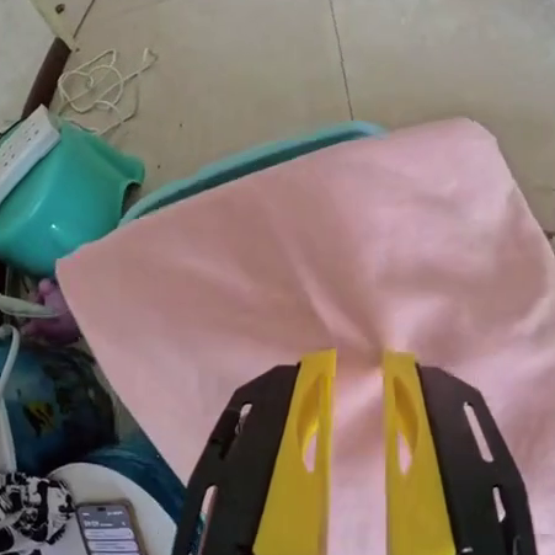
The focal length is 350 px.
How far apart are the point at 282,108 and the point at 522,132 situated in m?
0.769

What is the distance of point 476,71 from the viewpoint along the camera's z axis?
99.8 cm

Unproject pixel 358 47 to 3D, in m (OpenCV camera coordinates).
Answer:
(0.236, -0.831, 1.088)

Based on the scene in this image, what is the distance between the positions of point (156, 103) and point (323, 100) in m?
0.560

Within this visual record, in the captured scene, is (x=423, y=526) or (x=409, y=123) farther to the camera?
(x=409, y=123)

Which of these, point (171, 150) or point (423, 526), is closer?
point (423, 526)

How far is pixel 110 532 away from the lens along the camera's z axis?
1.413ft

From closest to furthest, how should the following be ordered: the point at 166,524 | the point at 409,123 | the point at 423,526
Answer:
the point at 423,526 < the point at 166,524 < the point at 409,123

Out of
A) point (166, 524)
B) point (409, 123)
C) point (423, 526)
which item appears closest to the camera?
point (423, 526)

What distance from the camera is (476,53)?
3.361ft

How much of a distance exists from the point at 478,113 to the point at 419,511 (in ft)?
4.010

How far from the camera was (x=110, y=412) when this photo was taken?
0.806 metres

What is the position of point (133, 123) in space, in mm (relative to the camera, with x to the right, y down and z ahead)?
(-506, -533, 1119)

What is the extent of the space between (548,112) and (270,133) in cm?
95.6

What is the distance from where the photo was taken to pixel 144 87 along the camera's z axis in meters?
1.158

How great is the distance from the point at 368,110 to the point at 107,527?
3.939 ft

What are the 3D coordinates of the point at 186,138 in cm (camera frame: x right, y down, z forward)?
(-29.6, -43.9, 106.5)

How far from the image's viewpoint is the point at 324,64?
3.544 ft

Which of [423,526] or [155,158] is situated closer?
[423,526]

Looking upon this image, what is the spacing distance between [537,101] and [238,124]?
1022mm

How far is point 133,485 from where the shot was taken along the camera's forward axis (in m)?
0.465

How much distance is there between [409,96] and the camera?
999mm

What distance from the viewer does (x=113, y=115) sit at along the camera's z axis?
1147mm
